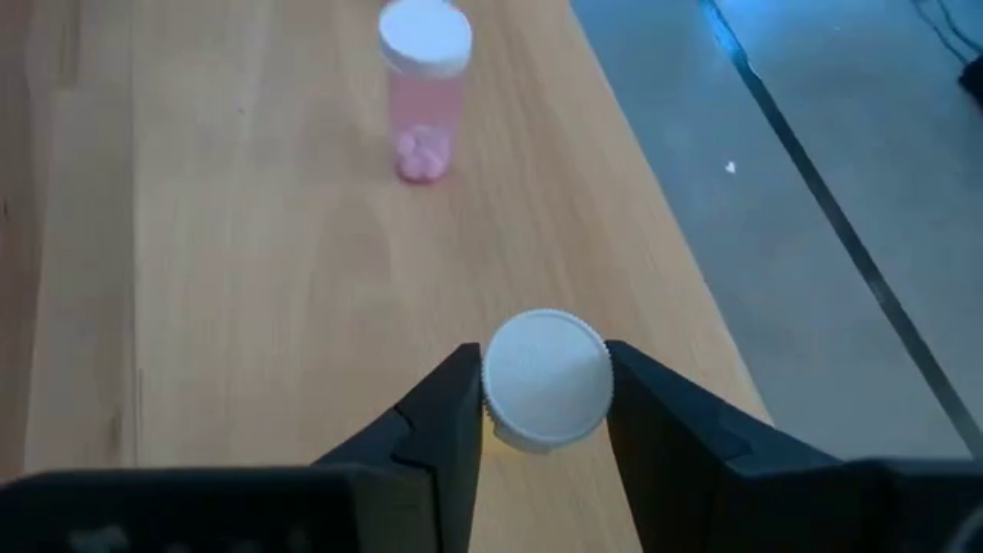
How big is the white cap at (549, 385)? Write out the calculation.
Real span ≈ 2.5 cm
Endpoints: (525, 314), (568, 442)
Span in the image = sqrt((568 - 525)^2 + (442 - 314)^2) = 135 px
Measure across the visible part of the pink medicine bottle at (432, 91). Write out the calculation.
Real span ≈ 2.3 cm
Endpoints: (389, 91), (463, 91)
Span in the image = 463 - 389 = 74 px
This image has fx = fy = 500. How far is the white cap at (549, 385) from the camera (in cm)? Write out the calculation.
Depth = focal length * real span / span in the image = 500 * 2.5 / 135 = 9.3 cm
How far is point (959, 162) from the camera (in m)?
1.79
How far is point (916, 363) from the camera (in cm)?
139.4
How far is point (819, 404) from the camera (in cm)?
129.2
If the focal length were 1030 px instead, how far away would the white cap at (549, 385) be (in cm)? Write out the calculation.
Depth = focal length * real span / span in the image = 1030 * 2.5 / 135 = 19.1 cm
